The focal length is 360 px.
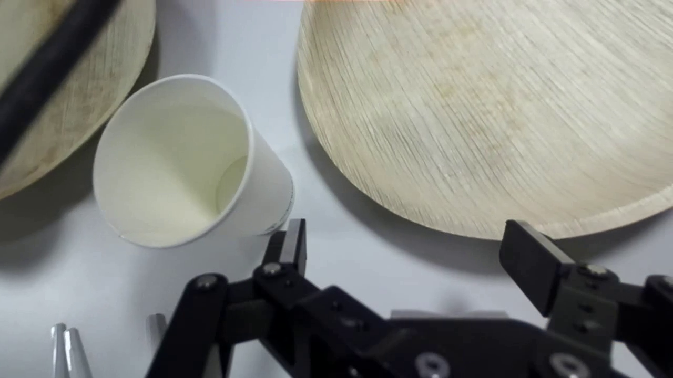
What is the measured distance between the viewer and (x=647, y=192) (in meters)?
0.17

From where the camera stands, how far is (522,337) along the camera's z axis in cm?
8.1

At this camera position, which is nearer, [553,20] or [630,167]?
[630,167]

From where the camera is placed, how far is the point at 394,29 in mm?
237

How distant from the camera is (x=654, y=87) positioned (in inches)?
7.64

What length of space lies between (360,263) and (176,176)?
119 mm

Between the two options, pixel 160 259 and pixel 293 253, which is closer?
pixel 293 253

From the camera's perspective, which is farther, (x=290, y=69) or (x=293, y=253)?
(x=290, y=69)

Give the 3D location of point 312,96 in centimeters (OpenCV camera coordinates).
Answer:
(-1.2, -5.8, 22.6)

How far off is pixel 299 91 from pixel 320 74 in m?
0.03

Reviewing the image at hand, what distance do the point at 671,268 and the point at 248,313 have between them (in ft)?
0.69

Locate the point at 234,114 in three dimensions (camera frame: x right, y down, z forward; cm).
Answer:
(-4.8, -3.7, 18.0)

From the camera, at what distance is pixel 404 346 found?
2.94 inches

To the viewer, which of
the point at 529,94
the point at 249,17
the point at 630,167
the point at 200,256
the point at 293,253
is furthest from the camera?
the point at 249,17

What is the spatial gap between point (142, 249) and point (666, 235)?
0.31 metres

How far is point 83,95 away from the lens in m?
0.29

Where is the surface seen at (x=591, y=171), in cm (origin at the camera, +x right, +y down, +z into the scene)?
(13.7, -0.9, 18.9)

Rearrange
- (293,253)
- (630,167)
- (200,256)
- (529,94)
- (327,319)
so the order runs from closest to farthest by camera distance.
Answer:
(327,319) < (293,253) < (630,167) < (529,94) < (200,256)

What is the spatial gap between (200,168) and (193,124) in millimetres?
38

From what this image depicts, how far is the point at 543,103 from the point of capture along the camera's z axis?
207 millimetres

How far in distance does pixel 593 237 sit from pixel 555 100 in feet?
0.26

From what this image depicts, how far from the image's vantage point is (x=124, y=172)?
17.4cm

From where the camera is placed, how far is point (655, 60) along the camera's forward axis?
19.7cm
